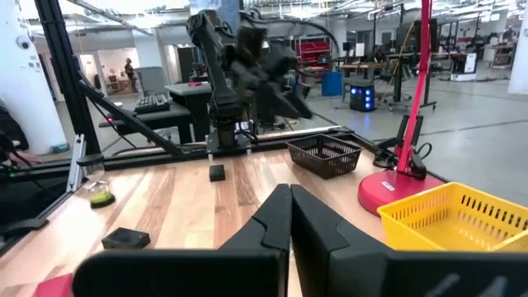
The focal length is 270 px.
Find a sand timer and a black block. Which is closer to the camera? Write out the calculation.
Sand timer: at (91, 162), depth ≈ 50.4 cm
Black block: at (125, 238), depth ≈ 39.7 cm
Compare the depths: 39.7 < 50.4
Closer to the camera: black block
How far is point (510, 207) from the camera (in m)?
0.333
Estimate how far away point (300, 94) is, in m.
0.532
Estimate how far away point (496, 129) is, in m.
3.491
